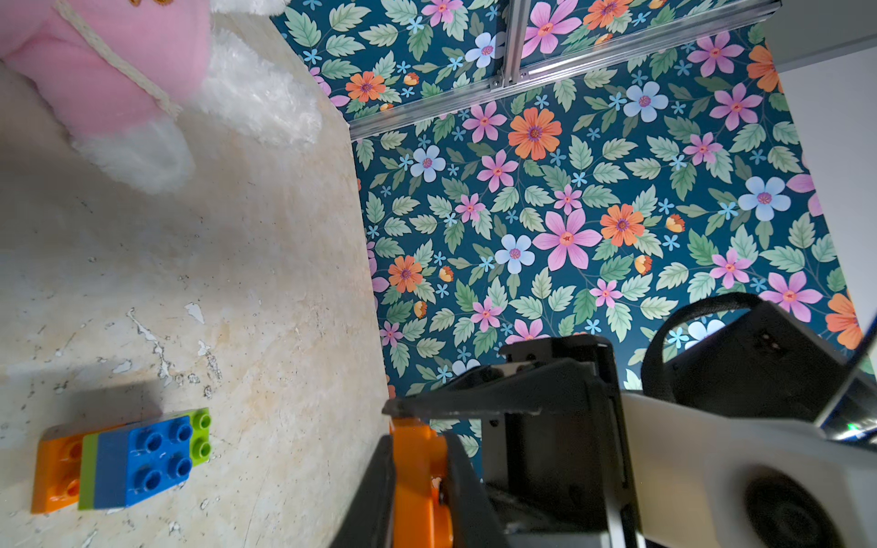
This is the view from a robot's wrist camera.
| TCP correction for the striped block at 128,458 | 140 mm left, 49 mm down |
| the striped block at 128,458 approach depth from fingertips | 30 mm |
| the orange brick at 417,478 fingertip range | 19 mm |
